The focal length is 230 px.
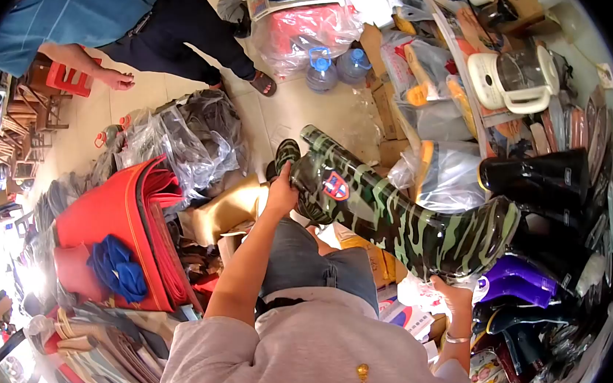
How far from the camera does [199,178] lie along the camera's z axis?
0.850 metres

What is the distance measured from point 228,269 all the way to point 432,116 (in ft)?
2.567

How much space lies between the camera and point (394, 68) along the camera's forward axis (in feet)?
2.334

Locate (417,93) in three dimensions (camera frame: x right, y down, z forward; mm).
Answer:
(404, -358, 693)

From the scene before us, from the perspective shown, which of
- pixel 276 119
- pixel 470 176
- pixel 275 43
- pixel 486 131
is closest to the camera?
pixel 486 131

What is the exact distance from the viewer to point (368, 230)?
0.433 m

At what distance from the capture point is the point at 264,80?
44.26 inches

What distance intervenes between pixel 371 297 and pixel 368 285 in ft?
0.168

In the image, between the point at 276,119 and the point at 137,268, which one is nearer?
the point at 137,268

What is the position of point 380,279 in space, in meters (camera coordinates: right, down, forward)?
(0.339, 0.395, 0.925)

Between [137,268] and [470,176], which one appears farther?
[470,176]

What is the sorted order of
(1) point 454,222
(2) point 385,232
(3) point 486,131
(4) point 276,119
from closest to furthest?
(1) point 454,222
(2) point 385,232
(3) point 486,131
(4) point 276,119

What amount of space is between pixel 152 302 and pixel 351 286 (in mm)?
564

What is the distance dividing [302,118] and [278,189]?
0.851 meters

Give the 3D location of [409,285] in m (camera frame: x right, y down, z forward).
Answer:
(0.228, 0.202, 0.427)

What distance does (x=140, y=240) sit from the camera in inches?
19.68

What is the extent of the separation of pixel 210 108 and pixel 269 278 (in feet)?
2.573

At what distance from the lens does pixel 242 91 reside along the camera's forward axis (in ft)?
3.772

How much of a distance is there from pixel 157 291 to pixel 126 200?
27.7cm

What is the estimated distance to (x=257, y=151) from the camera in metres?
1.239

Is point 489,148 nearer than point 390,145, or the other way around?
point 489,148

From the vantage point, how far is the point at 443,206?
68.0cm

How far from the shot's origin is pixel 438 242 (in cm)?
29.9
